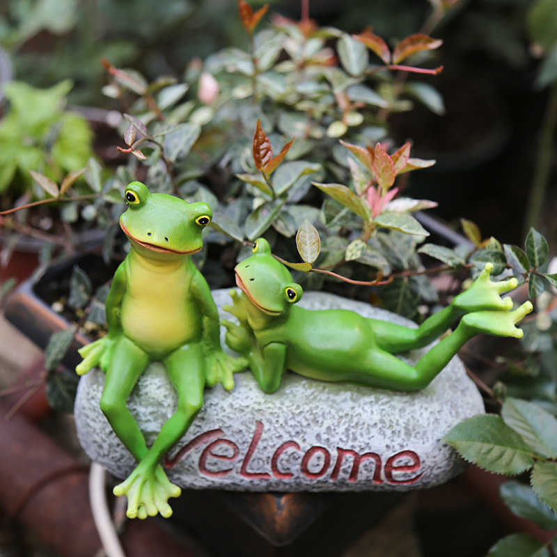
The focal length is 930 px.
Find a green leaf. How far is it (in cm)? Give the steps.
Pixel: (491, 445)
Endpoints: (452, 428), (532, 464)
Size in pixels = √((532 - 452)² + (464 - 428)²) = 88 px
Physical size ≈ 3.9 cm
Distance = focal length · physical size / size in pixels = 930 · 3.9 / 88 = 41.2 cm
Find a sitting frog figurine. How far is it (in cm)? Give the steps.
Pixel: (159, 332)
Endpoints: (145, 516), (165, 195)
Size in pixels = √((165 - 145)² + (516 - 195)²) = 322 px
Physical size ≈ 13.6 cm
Distance = focal length · physical size / size in pixels = 930 · 13.6 / 322 = 39.3 cm
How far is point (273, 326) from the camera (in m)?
0.390
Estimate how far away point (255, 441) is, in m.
0.411
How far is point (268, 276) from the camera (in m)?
0.374
